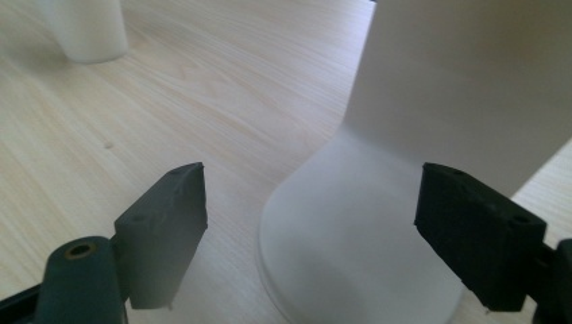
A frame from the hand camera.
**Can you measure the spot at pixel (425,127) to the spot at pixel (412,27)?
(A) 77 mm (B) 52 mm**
B

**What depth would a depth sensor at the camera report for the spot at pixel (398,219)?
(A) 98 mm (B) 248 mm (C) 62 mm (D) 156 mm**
D

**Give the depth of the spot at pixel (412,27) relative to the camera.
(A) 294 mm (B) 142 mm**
B

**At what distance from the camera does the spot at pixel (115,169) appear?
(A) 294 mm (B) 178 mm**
B

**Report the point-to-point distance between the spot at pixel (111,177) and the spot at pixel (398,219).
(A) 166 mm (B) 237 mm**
A

